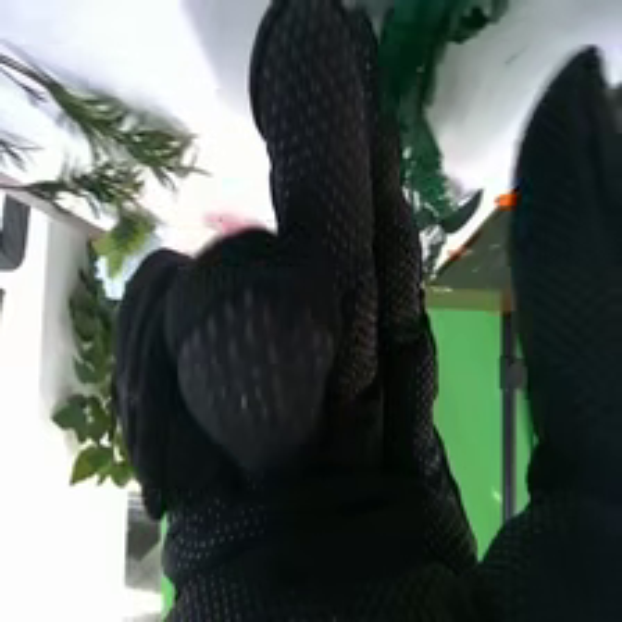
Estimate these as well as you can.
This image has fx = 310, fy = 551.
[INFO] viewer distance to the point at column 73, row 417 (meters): 2.6
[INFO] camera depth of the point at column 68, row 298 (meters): 2.6
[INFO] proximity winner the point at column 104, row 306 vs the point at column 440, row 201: point at column 440, row 201
